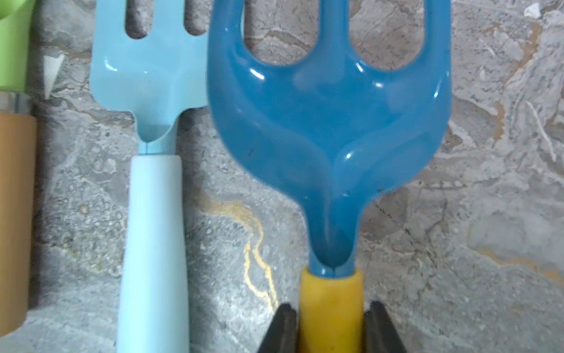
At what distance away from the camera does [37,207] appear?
0.549ft

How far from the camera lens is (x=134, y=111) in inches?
5.57

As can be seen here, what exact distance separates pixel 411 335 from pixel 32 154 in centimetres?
17.4

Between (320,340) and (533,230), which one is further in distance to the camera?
(533,230)

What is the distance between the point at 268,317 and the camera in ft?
0.468

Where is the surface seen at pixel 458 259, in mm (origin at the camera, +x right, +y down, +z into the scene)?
(69, 30, 123)

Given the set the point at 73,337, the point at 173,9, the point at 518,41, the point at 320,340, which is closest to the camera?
the point at 320,340

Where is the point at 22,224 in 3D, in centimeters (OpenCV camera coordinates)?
(-10.6, 1.7, 15.8)

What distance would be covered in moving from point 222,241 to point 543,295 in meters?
0.128

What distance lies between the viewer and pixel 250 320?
5.70 inches

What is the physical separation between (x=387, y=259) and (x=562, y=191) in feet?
0.236

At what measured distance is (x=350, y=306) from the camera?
0.087 m

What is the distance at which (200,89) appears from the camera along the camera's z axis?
139mm

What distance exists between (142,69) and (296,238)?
0.092 meters

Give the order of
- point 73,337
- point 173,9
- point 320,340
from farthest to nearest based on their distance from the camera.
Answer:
1. point 73,337
2. point 173,9
3. point 320,340

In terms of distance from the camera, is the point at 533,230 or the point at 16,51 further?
the point at 16,51

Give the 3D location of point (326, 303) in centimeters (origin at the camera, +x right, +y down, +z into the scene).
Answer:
(1.2, 3.0, 8.8)

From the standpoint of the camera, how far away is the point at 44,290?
16.7 centimetres

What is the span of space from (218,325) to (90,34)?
132 millimetres

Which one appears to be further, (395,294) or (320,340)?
(395,294)

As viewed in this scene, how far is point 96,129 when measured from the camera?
0.523 feet

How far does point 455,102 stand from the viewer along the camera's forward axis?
0.393 feet

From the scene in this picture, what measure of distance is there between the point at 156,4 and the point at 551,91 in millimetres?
167
